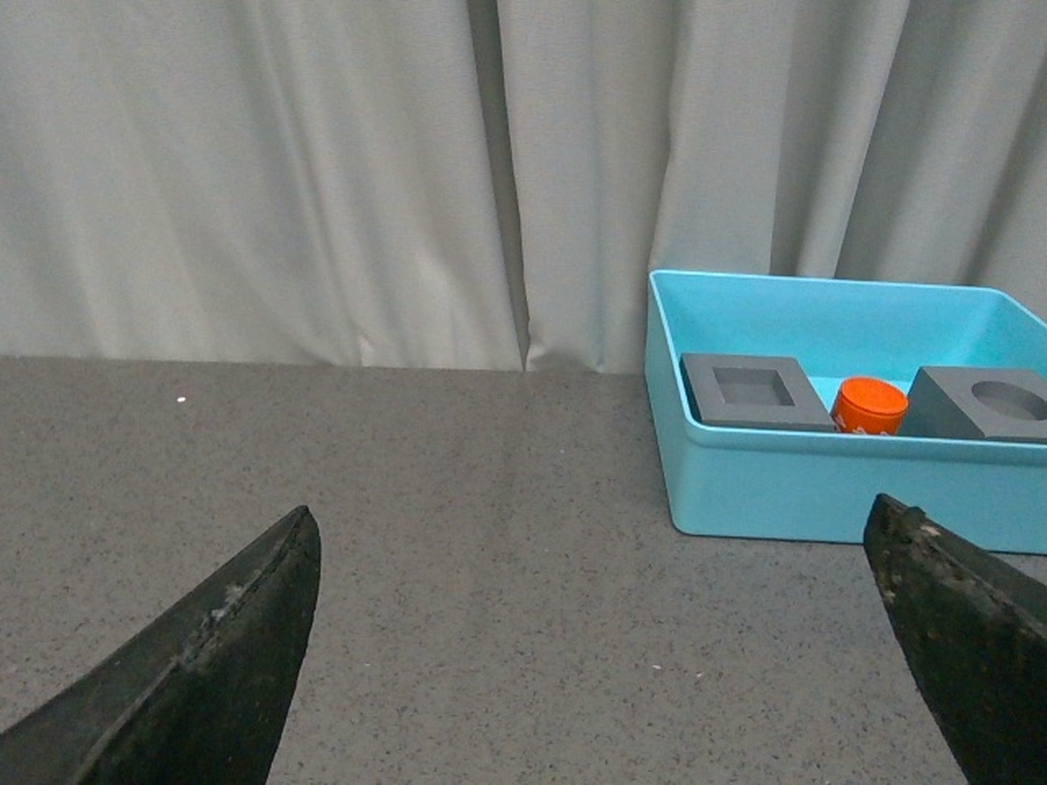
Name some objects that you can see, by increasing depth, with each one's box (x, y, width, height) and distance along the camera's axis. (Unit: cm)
- light blue plastic bin: [645, 270, 402, 283]; 42.6 cm
- orange cylindrical container: [831, 376, 77, 59]; 47.8 cm
- gray block with square recess: [682, 353, 154, 79]; 48.2 cm
- gray block with square recess: [900, 366, 147, 77]; 48.3 cm
- light gray curtain: [0, 0, 1047, 371]; 54.1 cm

